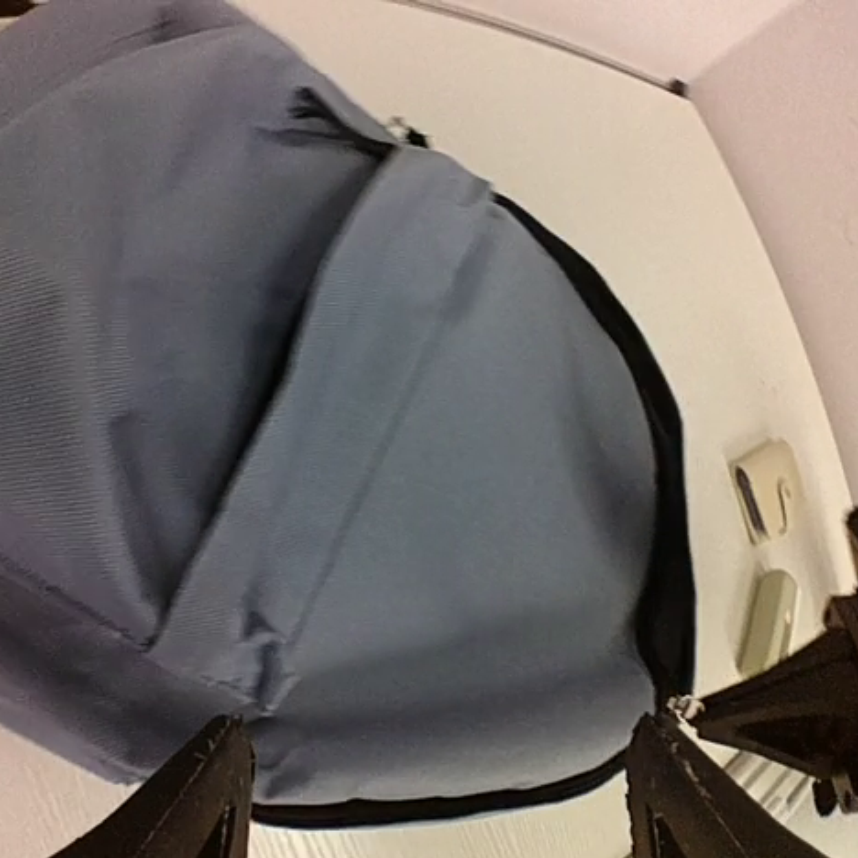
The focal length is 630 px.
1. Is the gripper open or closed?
The gripper at the bottom of the view is open.
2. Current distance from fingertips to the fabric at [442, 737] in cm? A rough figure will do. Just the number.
12
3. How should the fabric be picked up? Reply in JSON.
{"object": "fabric", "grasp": "pinch an edge or a raised fold", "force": "gentle but firm", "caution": "lift slowly so it doesn't snag or bunch up"}
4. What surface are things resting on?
They are resting on a pale, cream-coloured tabletop.
